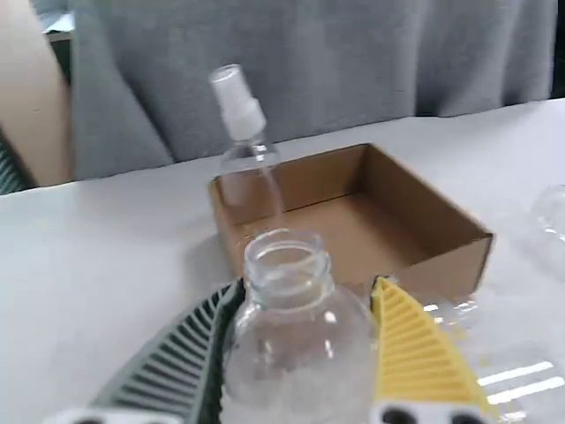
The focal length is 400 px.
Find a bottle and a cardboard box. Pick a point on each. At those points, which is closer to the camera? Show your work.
Bottle: at (301, 346), depth ≈ 10.7 cm
Cardboard box: at (383, 223), depth ≈ 41.6 cm
Comparison: 10.7 < 41.6
Closer to the camera: bottle
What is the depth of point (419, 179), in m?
0.362
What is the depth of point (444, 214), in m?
0.336
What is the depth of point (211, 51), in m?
0.489
